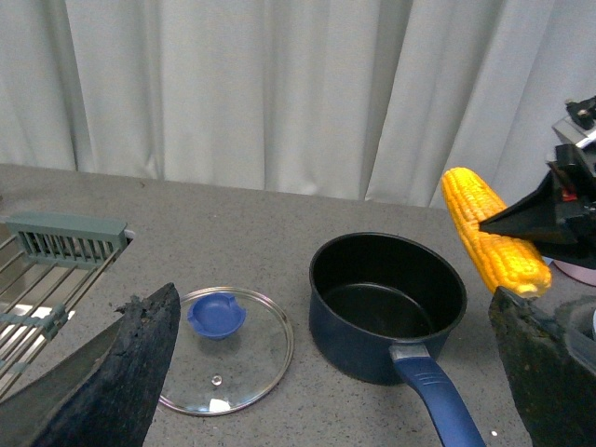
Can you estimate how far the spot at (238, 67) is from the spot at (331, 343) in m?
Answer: about 0.464 meters
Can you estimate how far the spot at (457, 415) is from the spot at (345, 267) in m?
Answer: about 0.241 meters
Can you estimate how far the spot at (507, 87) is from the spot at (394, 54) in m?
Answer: about 0.183 meters
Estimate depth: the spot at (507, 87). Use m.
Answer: about 0.572 meters
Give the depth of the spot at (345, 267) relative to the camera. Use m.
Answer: about 0.484 meters
